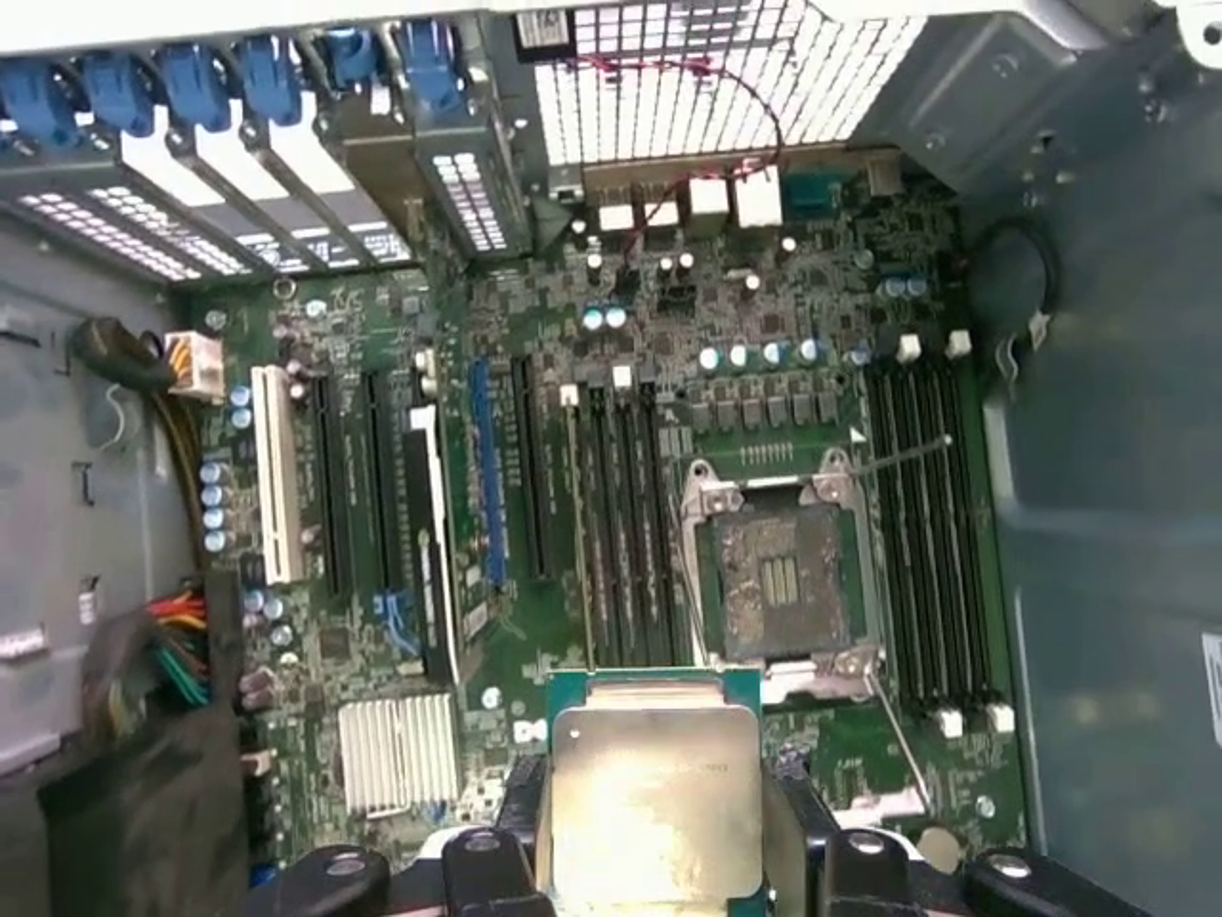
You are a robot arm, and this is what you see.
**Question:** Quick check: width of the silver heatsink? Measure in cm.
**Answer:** 4.5 cm

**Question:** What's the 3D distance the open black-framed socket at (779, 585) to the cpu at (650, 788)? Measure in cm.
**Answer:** 16.5 cm

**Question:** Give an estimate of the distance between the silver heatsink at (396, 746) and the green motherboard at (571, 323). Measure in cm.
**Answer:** 18.2 cm

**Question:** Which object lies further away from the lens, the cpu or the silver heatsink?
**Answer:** The silver heatsink

